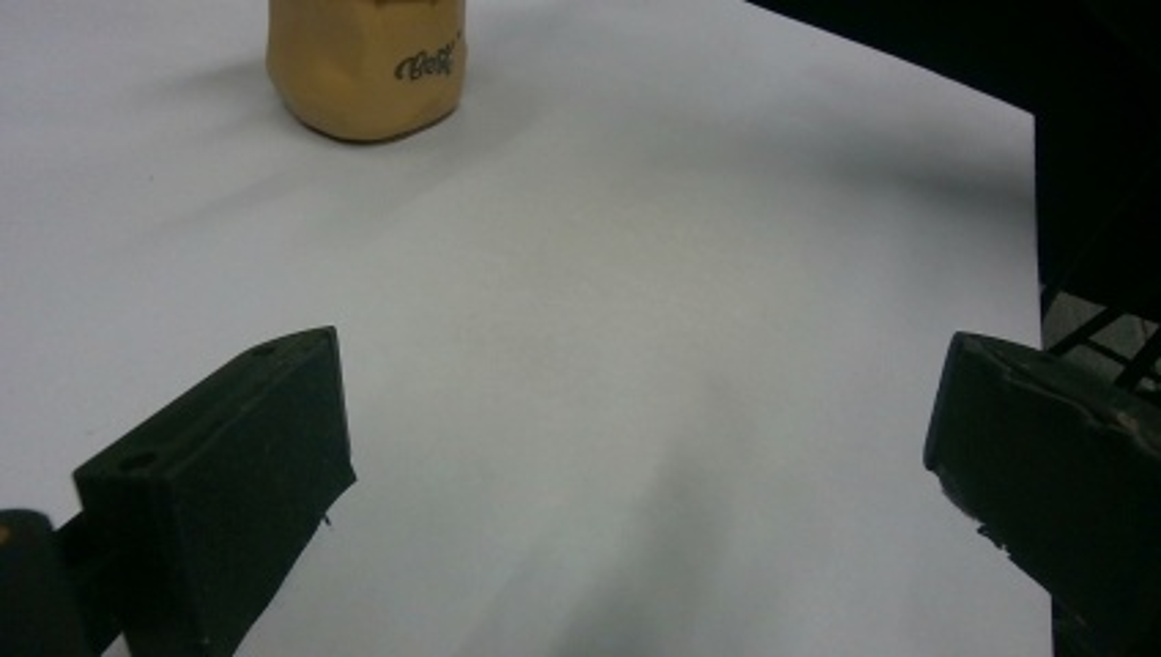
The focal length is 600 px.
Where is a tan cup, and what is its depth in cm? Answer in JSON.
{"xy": [365, 56], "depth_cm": 22.8}
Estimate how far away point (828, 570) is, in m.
0.162
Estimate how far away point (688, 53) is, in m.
0.398
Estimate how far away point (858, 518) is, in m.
0.175
